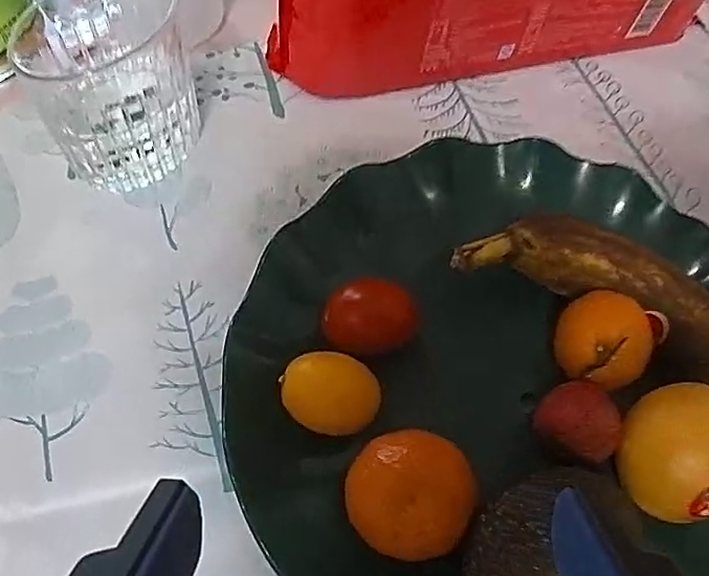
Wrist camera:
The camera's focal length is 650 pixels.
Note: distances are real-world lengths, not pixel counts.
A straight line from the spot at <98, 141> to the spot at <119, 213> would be 4.0 centimeters long.
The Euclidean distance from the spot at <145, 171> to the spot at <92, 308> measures 7.5 centimeters.
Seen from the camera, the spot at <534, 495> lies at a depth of 19.2 centimeters.
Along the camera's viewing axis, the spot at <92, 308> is 28.2 centimeters out.
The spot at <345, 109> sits 34.3 centimeters from the camera.
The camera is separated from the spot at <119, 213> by 30.8 centimeters.
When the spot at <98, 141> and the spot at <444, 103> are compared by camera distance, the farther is the spot at <444, 103>.
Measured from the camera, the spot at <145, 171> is 31.0 centimeters away.
